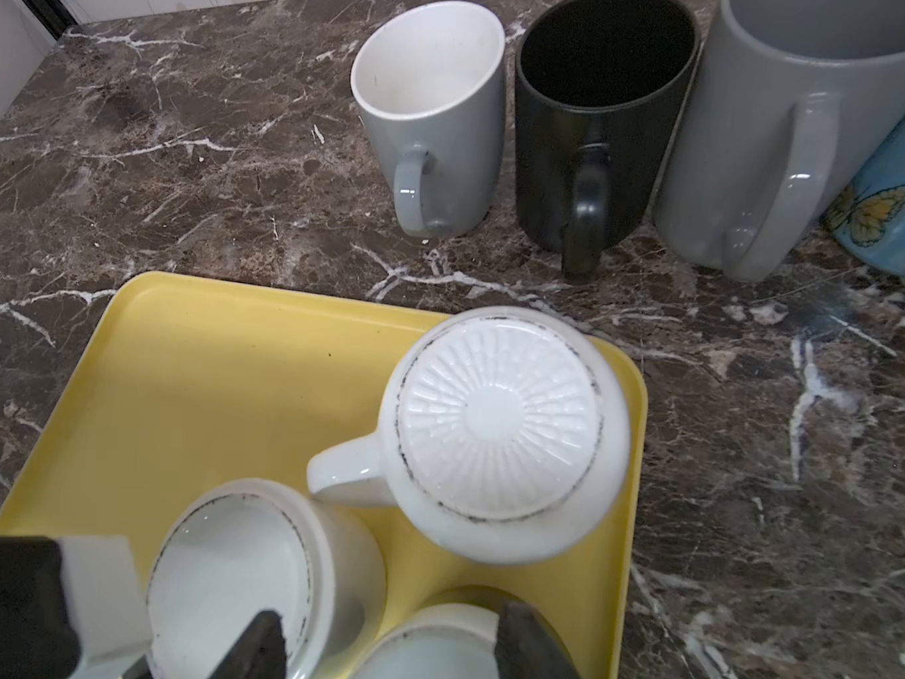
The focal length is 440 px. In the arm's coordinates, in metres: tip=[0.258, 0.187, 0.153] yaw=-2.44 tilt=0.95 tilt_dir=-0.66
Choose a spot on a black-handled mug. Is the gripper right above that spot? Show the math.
Black-handled mug: pixel (607, 84)
Spot straight below the gripper: (424, 623)
Error right in the picture ≈ 0.105 m
Error up in the picture ≈ 0.250 m
Picture right, in the arm's axes = (cos(yaw), sin(yaw)) = (cos(-2.44), sin(-2.44)) = (-0.764, -0.645)
Picture up, in the arm's axes = (-sin(yaw), cos(yaw)) = (0.645, -0.764)
Move = error right * picture right + error up * picture up = 0.105 * (-0.764, -0.645) + 0.250 * (0.645, -0.764) = (0.081, -0.259) m
New position = tip + move = (0.258, 0.187) + (0.081, -0.259) = (0.339, -0.072) m
Distance to move = sqrt(0.081^2 + (-0.259)^2) = 0.271 m
Lined up (within 0.02 m)? 0.271 >= 0.02, so no
